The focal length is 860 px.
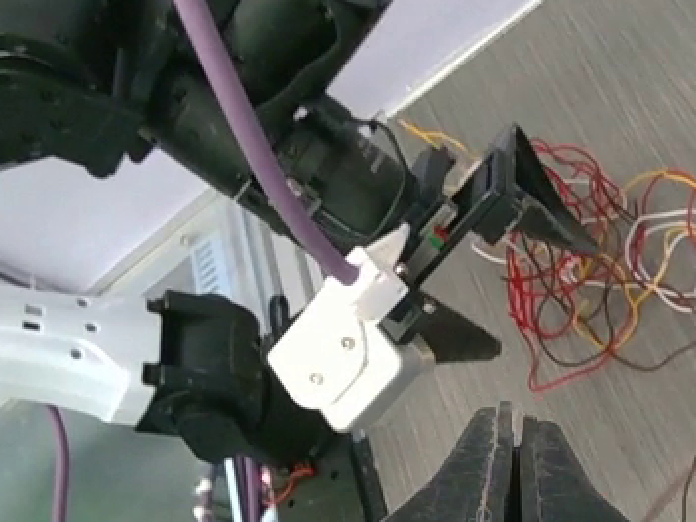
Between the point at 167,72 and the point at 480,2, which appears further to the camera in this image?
the point at 480,2

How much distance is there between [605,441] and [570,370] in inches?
2.16

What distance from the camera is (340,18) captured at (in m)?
0.315

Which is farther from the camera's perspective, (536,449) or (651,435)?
(651,435)

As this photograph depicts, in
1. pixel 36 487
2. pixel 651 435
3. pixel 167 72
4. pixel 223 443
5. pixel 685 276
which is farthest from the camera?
pixel 36 487

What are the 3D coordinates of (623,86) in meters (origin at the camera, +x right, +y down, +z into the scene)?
(0.192, -0.123, 0.588)

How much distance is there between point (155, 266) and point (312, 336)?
57.1 cm

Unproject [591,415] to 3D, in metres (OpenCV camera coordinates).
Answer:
(0.144, 0.091, 0.488)

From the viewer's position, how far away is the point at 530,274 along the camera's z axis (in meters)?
0.561

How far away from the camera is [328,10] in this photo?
0.313 m

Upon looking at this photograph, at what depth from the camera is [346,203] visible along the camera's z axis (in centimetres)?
36.9

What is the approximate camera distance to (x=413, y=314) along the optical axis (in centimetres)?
31.4

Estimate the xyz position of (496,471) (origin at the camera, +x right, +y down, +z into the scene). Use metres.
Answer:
(0.019, 0.027, 0.108)

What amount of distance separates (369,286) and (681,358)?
24.0 cm

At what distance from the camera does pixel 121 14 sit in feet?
1.140

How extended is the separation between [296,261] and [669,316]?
1.119 ft

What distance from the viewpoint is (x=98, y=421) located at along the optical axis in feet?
2.680

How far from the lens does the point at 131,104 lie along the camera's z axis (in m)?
0.338

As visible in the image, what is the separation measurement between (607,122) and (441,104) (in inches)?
6.51

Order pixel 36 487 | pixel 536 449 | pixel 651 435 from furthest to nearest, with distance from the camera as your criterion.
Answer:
pixel 36 487 > pixel 651 435 > pixel 536 449

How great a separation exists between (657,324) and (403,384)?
9.38 inches

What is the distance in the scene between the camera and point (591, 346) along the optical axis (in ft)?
1.673
